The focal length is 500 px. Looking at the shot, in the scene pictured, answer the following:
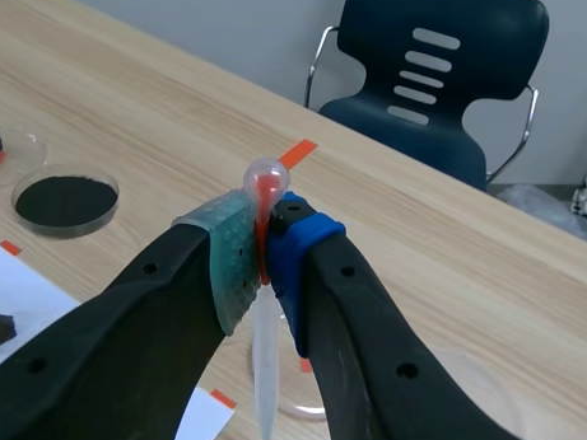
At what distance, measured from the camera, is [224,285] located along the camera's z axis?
0.357ft

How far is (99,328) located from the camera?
7.1cm

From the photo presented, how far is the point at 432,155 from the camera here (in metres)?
1.217

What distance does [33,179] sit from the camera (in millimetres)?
474

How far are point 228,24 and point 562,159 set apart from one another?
49.76 inches

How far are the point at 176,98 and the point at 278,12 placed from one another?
2.450 feet

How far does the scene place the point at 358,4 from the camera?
1.110m

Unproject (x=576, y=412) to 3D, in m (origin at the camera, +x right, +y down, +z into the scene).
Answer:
(0.228, 0.156, 0.395)

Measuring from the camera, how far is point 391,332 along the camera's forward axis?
0.072 metres

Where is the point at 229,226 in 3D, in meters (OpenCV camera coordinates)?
(-0.014, 0.001, 0.109)

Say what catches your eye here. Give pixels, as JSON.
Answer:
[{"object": "dropper", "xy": [266, 374]}]

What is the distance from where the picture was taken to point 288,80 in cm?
139.4

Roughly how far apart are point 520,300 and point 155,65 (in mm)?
535

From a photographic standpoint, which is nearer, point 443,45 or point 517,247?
point 517,247

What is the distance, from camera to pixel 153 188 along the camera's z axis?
1.626 ft

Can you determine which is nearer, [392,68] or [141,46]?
[141,46]

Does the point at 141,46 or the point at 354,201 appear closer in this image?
the point at 354,201

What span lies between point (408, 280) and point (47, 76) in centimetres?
48.6
